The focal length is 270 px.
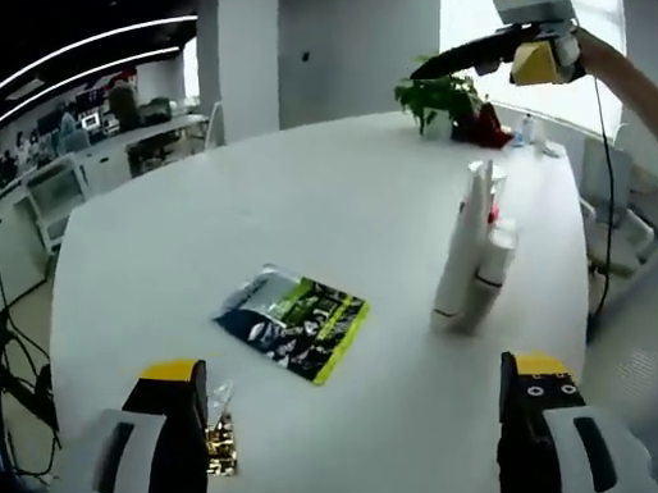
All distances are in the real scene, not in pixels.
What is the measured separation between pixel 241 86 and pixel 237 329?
2835mm

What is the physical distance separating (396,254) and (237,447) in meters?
0.321

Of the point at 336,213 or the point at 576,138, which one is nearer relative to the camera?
the point at 336,213

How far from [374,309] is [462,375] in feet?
0.417

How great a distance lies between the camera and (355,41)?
2.330 m

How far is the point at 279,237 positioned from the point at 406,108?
0.910 metres

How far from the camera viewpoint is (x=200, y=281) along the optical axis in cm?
35.1

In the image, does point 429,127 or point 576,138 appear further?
point 576,138

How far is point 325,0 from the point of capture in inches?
87.61

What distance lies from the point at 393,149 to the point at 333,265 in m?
0.620

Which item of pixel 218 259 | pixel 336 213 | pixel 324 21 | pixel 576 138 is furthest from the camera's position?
pixel 324 21

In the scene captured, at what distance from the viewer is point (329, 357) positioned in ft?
0.836

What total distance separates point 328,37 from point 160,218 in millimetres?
3103

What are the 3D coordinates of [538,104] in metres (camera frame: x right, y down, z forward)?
(1.753, -1.197, 1.547)

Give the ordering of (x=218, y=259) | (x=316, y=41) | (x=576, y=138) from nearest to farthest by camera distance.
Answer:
(x=218, y=259), (x=576, y=138), (x=316, y=41)

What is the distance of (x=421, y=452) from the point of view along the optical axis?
168mm

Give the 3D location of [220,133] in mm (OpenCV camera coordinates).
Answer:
(-1153, -1152, 2505)

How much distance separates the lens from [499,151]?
90.1 cm

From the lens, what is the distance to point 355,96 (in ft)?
8.866

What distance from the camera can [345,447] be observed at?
179 mm

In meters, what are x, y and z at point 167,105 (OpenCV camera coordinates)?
(-2.087, -1.714, 2.630)

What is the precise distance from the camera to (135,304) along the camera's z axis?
30.8 centimetres

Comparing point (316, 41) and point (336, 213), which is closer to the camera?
point (336, 213)
